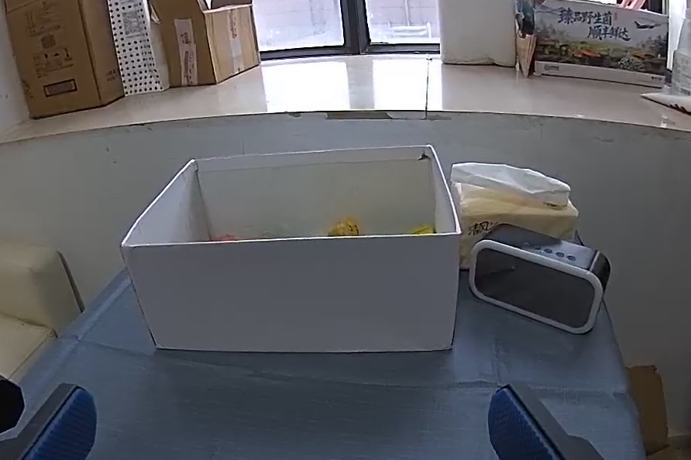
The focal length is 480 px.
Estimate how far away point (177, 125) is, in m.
0.727
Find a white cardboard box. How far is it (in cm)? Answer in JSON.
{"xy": [293, 290], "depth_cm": 39.0}
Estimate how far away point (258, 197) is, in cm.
57.5
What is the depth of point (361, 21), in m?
1.067
